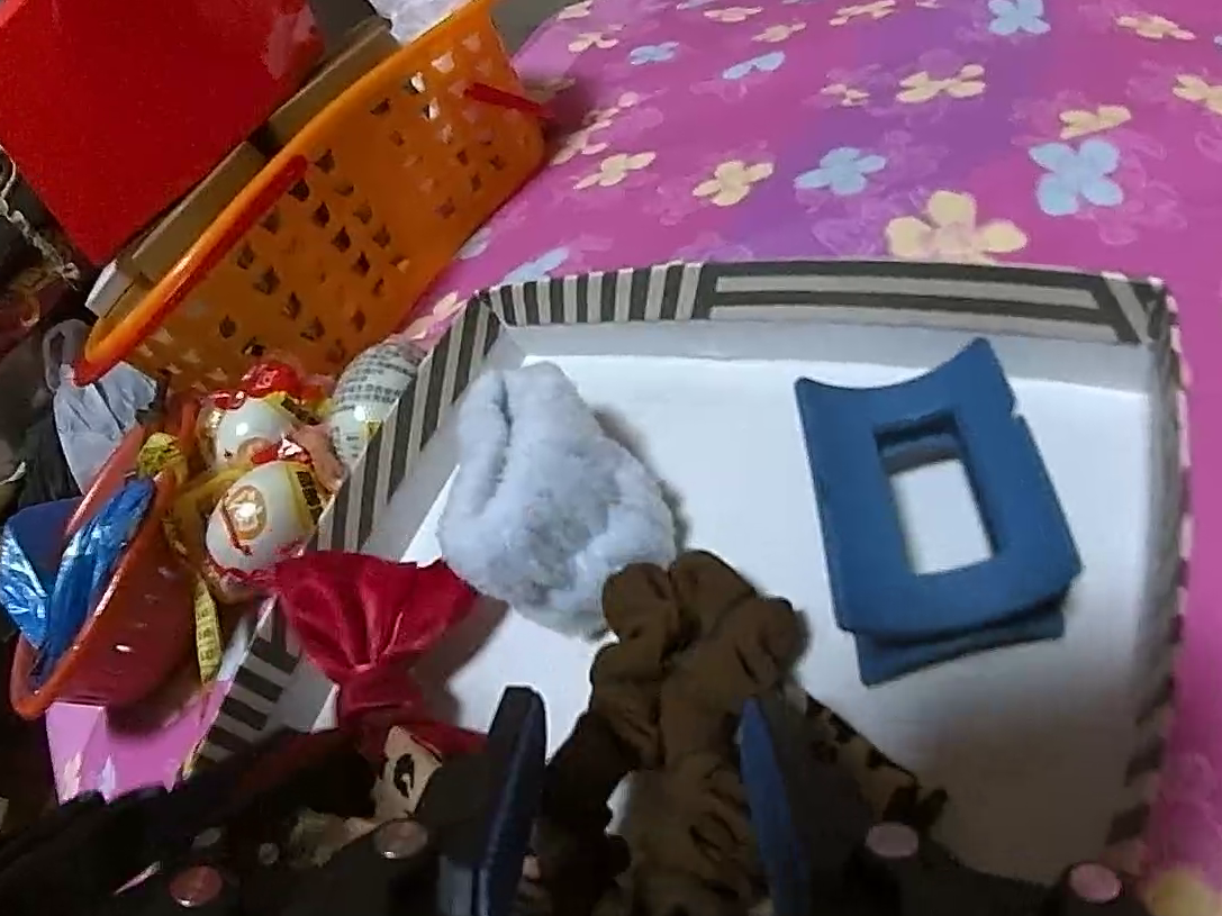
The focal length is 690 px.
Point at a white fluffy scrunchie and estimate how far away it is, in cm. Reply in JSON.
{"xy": [551, 507], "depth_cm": 15.2}
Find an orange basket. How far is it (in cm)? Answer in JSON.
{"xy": [332, 243], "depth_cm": 29.7}
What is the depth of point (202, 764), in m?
0.179
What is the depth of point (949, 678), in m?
0.131
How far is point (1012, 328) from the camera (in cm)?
14.6
